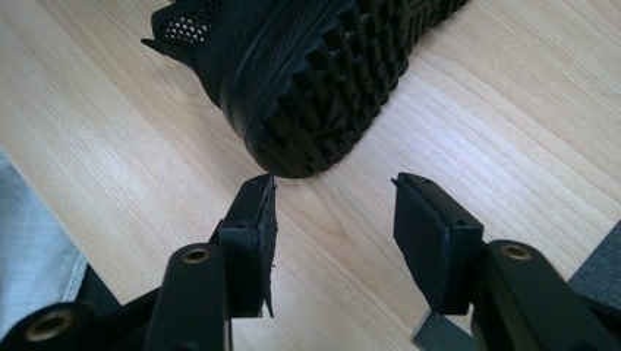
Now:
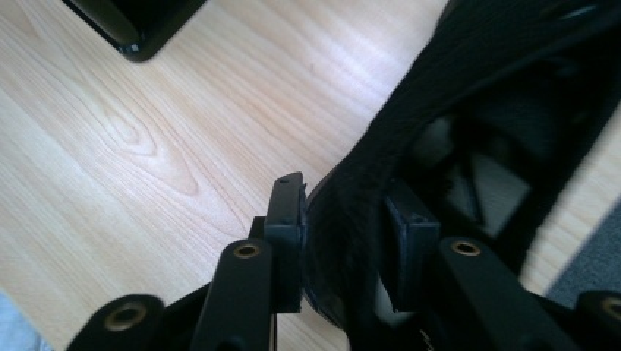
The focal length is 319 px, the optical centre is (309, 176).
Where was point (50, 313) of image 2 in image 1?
[103, 249]
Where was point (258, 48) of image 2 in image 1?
hidden
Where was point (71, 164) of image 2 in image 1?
[133, 112]
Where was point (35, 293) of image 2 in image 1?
[91, 229]
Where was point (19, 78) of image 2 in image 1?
[93, 35]
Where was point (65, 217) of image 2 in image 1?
[124, 160]
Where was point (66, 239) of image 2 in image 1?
[123, 180]
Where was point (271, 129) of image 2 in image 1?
hidden
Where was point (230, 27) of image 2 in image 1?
out of view
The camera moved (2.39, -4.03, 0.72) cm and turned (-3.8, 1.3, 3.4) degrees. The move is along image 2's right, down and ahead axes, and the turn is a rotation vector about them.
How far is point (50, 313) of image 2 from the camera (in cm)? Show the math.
In image 1: (103, 249)
Lens distortion: small
With the camera's turn undone = (103, 249) rotated by (3.8, -1.3, -3.4) degrees = (100, 240)
Disparity in y = 240 - 313 = -73 px
Pixels from centre = 240 - 176 = 64 px
Depth = (focal length * move down - pixels from centre * move ahead) / disparity = (319 * (-4.03) - 64 * 0.72) / (-73) = (-1285.57 - 46.08) / (-73) = -1331.65 / (-73) = 18.2 cm
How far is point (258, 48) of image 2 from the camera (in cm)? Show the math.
In image 1: hidden, so can't triangulate
Estimated depth ≈ 19.6 cm
